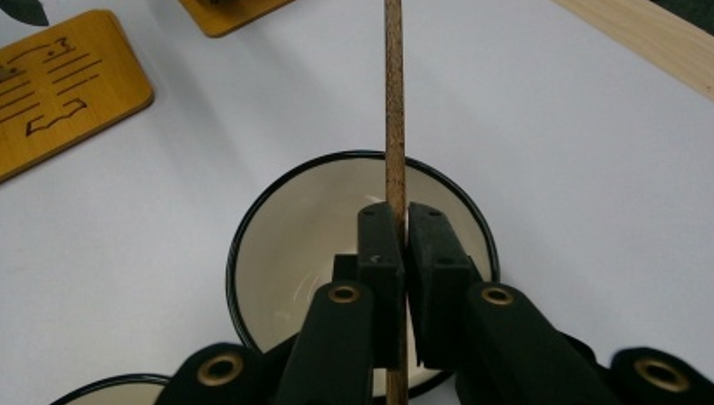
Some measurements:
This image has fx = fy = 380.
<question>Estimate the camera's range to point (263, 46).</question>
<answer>Roughly 31.8 centimetres</answer>
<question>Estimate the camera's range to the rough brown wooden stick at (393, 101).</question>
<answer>Roughly 11.7 centimetres</answer>
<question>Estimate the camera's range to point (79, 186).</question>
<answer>Roughly 26.7 centimetres</answer>
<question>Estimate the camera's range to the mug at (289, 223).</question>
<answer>Roughly 15.1 centimetres</answer>
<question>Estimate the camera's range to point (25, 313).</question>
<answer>Roughly 22.7 centimetres</answer>
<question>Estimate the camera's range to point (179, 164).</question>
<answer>Roughly 26.8 centimetres</answer>
